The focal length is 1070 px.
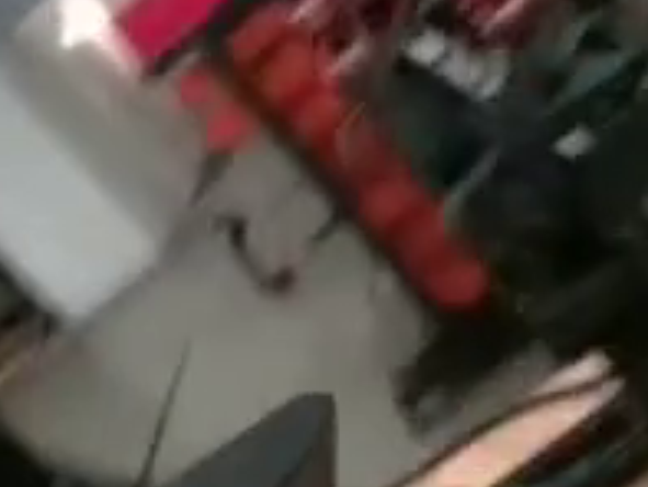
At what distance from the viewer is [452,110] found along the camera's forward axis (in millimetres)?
513

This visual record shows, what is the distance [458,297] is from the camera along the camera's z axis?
292.9 centimetres

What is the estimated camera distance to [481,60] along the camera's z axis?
0.517 m

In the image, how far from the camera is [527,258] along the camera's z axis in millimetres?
567

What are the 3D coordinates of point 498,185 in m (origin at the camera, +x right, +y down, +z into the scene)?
(0.087, -0.028, 0.517)

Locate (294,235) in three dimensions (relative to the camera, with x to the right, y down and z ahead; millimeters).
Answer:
(-74, -23, 3009)

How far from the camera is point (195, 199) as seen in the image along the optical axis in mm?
5213

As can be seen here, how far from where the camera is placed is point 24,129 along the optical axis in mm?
5057

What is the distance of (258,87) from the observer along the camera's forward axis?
2.721 meters

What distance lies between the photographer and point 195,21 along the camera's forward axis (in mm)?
2644

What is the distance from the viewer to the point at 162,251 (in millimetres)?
5282

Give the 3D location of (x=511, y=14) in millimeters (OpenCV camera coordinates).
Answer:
(421, -507, 2323)
